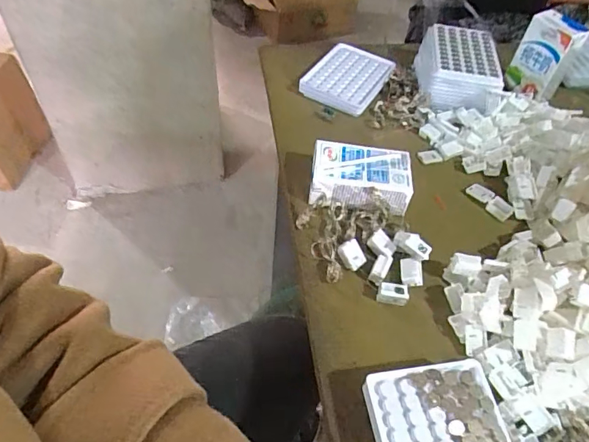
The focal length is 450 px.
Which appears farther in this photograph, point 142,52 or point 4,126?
point 4,126

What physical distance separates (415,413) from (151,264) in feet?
3.27

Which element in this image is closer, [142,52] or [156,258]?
[142,52]

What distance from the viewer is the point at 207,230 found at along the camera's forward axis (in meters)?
1.26

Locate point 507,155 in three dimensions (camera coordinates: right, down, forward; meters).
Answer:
(0.245, -0.076, 0.521)

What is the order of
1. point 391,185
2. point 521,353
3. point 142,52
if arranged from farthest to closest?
point 142,52 → point 391,185 → point 521,353

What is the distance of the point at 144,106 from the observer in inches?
44.18

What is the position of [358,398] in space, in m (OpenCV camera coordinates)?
(0.053, 0.147, 0.374)

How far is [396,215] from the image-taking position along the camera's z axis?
1.570 ft

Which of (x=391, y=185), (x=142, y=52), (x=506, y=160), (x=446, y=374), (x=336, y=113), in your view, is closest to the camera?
(x=446, y=374)

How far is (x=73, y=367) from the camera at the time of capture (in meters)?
0.25

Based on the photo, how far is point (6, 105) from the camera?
47.74 inches

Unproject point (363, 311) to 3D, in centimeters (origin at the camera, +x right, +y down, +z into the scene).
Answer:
(6.5, 8.5, 42.4)

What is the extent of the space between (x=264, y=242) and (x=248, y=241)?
48mm

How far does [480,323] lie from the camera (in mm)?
399

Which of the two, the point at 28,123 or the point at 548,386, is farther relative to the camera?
the point at 28,123

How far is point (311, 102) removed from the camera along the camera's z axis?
0.59 m

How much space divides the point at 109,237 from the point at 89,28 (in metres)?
0.57

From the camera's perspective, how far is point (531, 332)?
387 millimetres

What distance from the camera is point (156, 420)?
0.23 m

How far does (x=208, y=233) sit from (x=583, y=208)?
95.2 cm

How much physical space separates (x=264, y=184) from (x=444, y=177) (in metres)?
0.96

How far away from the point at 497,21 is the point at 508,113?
0.45 meters
